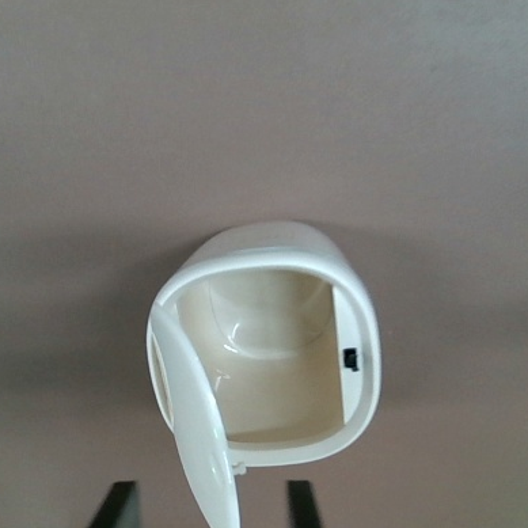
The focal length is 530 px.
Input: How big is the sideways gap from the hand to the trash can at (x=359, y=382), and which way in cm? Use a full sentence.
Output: The side offset from the fingertips to the trash can at (x=359, y=382) works out to 7.1 cm to the right.
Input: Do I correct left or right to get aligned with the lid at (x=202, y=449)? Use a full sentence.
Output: For alignment with the lid at (x=202, y=449), the direction of travel is left.
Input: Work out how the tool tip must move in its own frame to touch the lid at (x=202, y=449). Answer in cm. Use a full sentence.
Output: The TCP reaches the lid at (x=202, y=449) after a tool-frame translation of 1.5 cm to the left, 3.5 cm down and 11.9 cm forward.
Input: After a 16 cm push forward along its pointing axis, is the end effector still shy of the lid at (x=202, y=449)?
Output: No.
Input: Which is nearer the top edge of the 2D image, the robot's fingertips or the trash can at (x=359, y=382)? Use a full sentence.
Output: The trash can at (x=359, y=382) is closer to the top edge than the robot's fingertips.
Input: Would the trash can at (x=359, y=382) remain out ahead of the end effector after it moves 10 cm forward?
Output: Yes.
